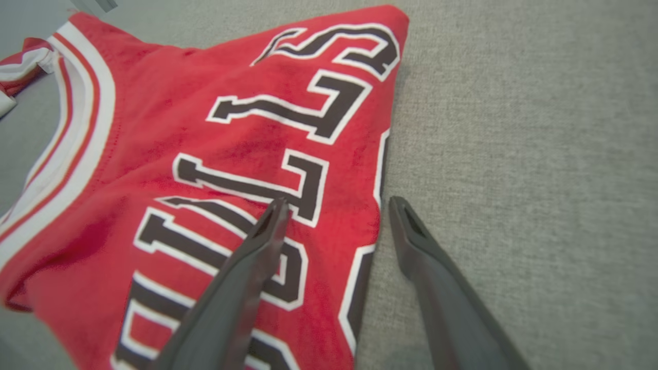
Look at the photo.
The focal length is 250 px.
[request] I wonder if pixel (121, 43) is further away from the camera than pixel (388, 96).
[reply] yep
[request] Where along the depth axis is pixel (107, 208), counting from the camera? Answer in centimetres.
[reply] 10.1cm
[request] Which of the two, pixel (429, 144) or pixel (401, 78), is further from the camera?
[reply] pixel (401, 78)
